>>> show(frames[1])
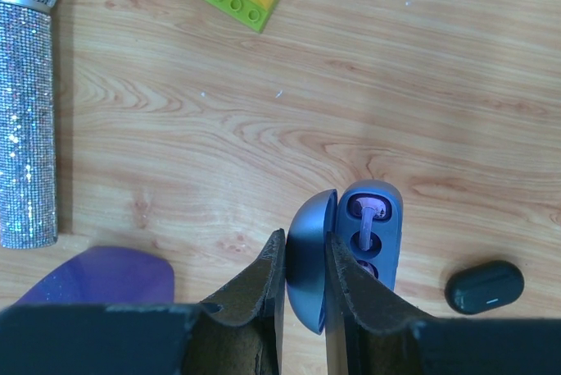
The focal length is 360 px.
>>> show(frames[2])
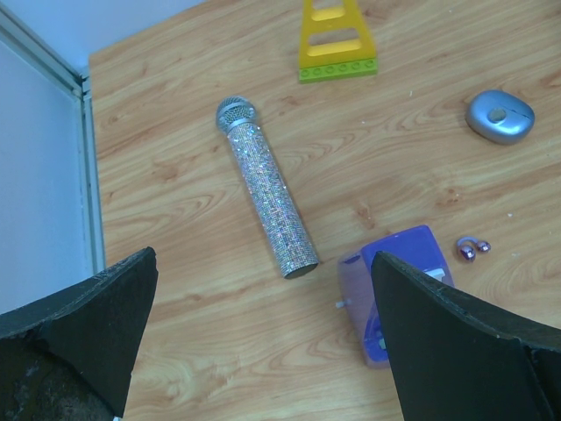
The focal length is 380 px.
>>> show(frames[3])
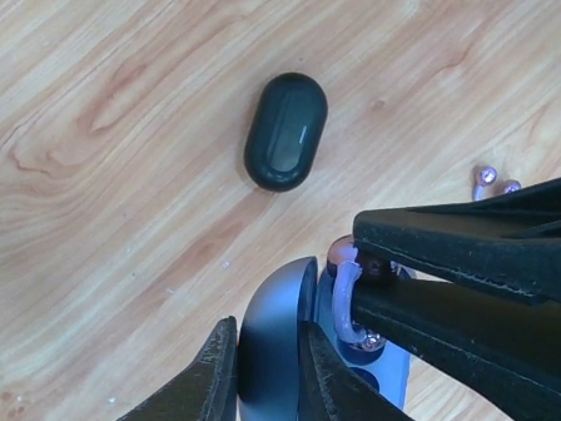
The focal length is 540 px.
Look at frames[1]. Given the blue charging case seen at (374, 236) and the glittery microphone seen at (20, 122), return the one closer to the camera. blue charging case
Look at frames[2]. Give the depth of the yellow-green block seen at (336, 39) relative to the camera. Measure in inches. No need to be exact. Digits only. 19
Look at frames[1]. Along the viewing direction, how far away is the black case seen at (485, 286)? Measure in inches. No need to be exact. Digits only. 12
